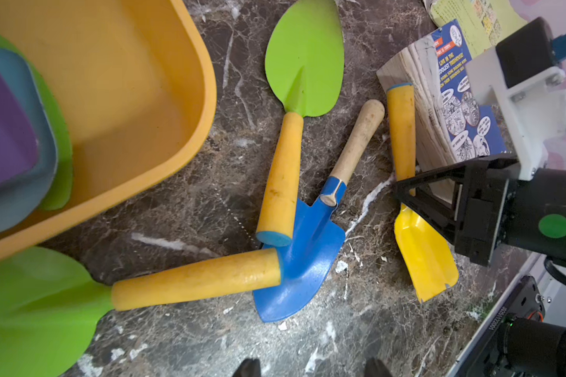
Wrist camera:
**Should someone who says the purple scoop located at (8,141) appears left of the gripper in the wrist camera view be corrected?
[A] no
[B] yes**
[A]

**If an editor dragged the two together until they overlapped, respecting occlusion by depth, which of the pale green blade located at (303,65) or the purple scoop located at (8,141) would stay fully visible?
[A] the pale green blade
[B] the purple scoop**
[B]

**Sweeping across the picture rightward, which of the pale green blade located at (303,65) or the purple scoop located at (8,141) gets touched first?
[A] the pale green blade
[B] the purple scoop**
[B]

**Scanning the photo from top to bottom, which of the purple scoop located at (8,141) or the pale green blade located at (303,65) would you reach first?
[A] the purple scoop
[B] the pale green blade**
[B]

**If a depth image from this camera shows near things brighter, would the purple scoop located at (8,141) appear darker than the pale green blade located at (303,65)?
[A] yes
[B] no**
[B]

